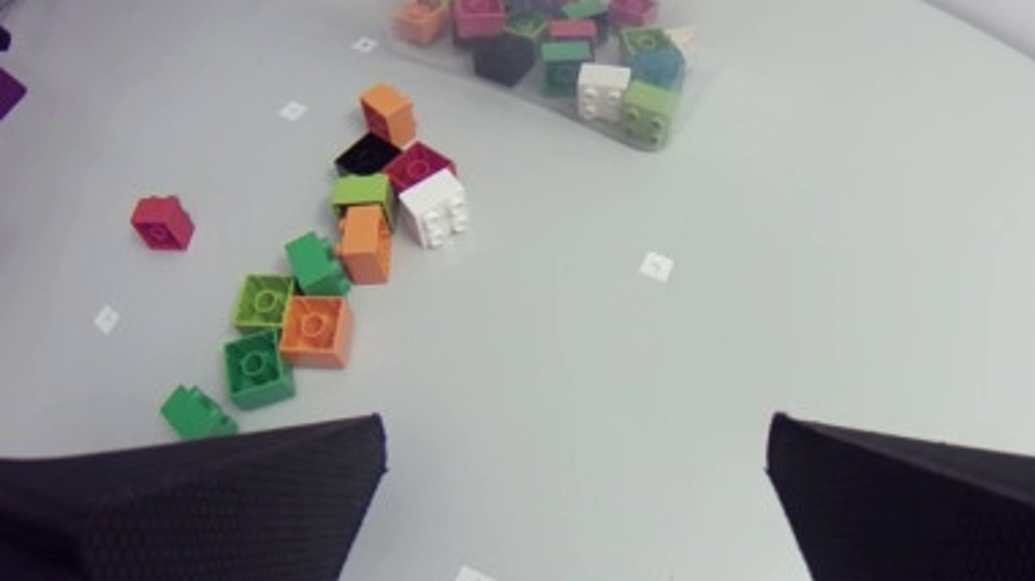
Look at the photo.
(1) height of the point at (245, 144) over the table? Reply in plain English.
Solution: Its height is 0.000 m.
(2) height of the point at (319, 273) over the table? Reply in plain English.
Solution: It's 0.031 m up.
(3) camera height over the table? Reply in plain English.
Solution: It's 0.289 m up.
